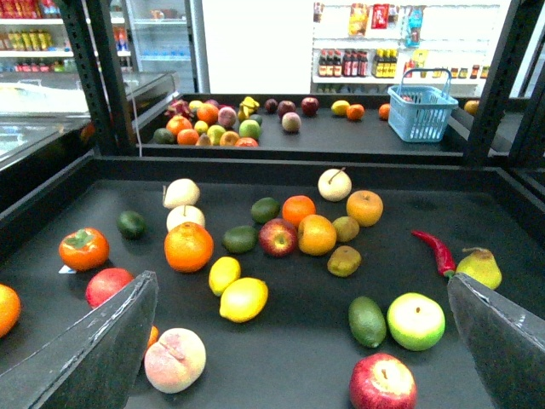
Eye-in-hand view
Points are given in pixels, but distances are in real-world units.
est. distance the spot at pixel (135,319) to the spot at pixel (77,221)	877mm
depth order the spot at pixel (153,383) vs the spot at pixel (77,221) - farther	The spot at pixel (77,221)
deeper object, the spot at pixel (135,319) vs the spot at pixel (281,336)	The spot at pixel (281,336)
